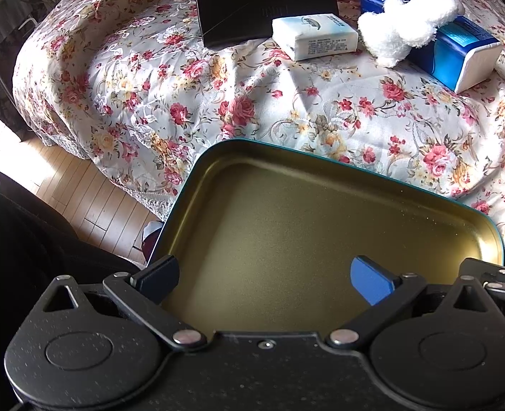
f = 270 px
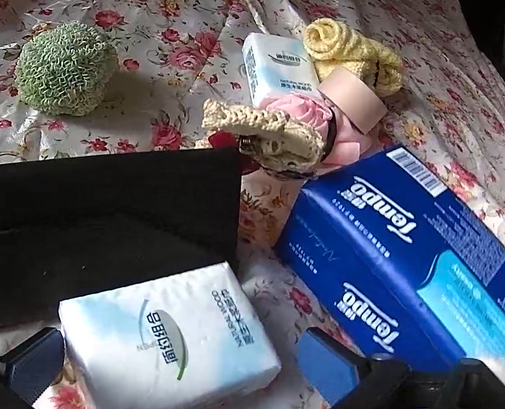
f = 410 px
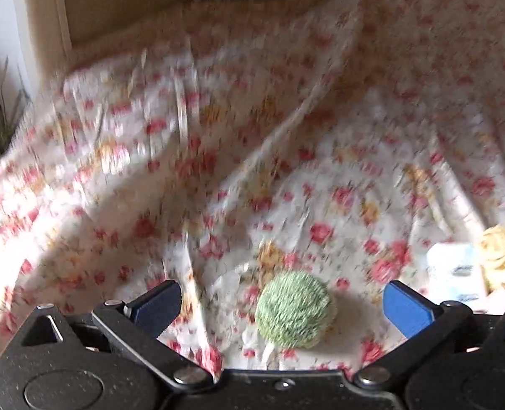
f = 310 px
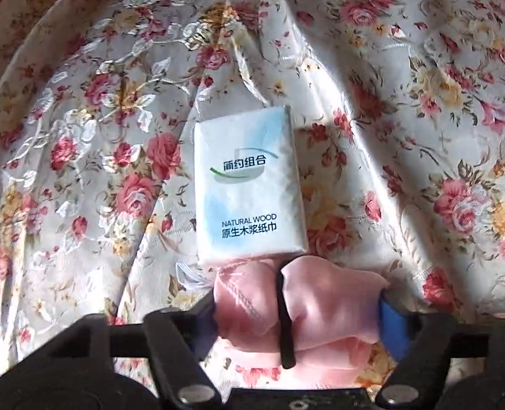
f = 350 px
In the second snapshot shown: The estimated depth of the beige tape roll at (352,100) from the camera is 10.2 inches.
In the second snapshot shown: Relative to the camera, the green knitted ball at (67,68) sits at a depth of 8.1 inches.
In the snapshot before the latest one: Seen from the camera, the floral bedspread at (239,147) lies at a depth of 14.8 inches.
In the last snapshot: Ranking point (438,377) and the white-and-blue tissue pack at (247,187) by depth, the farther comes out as the white-and-blue tissue pack at (247,187).
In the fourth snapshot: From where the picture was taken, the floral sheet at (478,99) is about 6.7 inches away.
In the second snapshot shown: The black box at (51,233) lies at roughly 5.4 inches from the camera.
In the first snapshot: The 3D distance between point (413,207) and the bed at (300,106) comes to 5.5 inches.
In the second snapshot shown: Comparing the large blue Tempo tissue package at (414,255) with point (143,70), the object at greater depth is point (143,70).
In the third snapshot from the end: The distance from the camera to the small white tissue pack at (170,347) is 5.2 inches.
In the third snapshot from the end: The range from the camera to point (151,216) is 6.4 inches.
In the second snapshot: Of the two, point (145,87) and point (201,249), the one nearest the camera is point (201,249).
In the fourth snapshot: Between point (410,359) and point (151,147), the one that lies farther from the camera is point (151,147).
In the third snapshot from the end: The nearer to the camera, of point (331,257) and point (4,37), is point (331,257).
